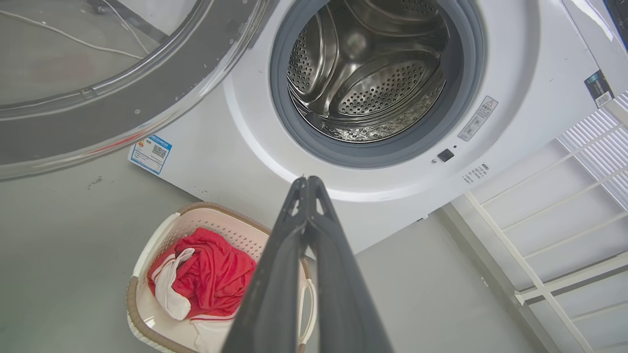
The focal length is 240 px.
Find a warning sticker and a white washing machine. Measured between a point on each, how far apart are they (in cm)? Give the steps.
Warning sticker: at (487, 107), depth ~ 40.7 cm
White washing machine: at (517, 62), depth ~ 35.6 cm
Difference in the image plane ~ 6.0 cm
Depth difference = 40.7 - 35.6 = 5.1 cm
Total distance = sqrt(difference in the image plane**2 + depth difference**2) = sqrt(6.0**2 + 5.1**2) = 7.9 cm
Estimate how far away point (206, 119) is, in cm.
46.1
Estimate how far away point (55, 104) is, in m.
0.214
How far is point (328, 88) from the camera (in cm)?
80.9
